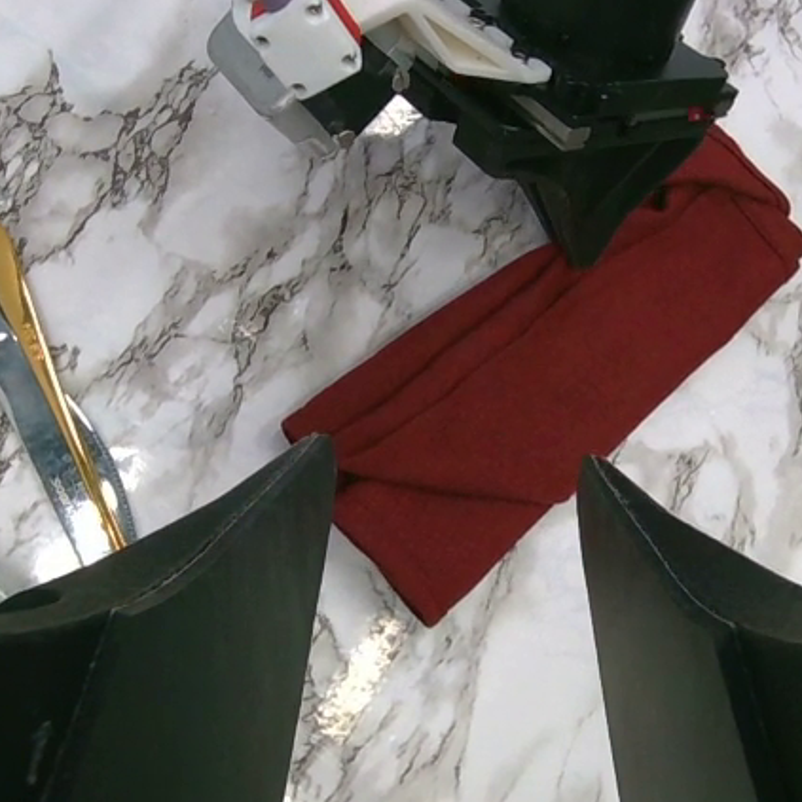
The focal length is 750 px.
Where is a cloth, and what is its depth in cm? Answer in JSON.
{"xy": [465, 427], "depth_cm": 29.1}
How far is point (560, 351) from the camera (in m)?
0.312
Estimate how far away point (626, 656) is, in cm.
9.9
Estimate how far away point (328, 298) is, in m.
0.295
